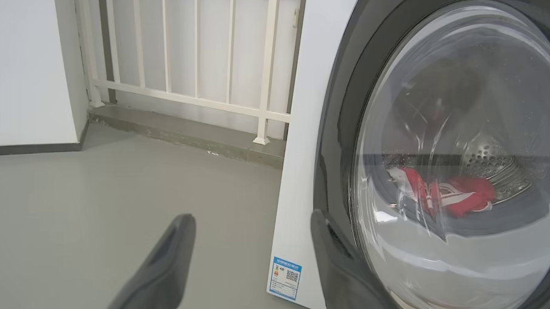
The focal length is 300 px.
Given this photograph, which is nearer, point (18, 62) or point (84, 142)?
point (18, 62)

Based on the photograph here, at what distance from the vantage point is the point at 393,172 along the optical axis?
0.490 metres

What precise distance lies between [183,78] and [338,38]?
976mm

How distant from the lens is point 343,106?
1.348ft

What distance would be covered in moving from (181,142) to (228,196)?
427 millimetres

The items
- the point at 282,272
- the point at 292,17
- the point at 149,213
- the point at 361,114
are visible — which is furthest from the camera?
the point at 292,17

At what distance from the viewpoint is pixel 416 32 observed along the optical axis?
1.159 ft

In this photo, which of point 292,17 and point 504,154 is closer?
point 504,154

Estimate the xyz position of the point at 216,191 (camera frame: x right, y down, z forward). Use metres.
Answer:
(-0.196, 0.123, 0.980)

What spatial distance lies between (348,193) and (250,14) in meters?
0.842

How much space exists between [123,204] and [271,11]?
2.490 ft

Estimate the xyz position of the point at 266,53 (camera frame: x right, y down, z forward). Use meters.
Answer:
(-0.032, -0.347, 1.049)

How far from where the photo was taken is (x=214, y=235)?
0.779 meters

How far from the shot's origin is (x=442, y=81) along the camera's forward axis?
421 mm

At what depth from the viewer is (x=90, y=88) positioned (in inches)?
53.39

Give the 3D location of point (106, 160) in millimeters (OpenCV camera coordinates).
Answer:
(-611, 21, 1052)

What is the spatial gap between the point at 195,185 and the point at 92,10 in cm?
91.9

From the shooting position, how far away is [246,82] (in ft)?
3.801

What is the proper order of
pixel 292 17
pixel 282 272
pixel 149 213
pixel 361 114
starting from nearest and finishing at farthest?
pixel 361 114 → pixel 282 272 → pixel 149 213 → pixel 292 17

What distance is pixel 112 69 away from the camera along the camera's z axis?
1337 millimetres

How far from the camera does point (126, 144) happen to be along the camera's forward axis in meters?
1.201

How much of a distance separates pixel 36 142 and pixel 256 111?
81.7cm

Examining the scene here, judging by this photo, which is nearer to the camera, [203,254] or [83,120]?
[203,254]
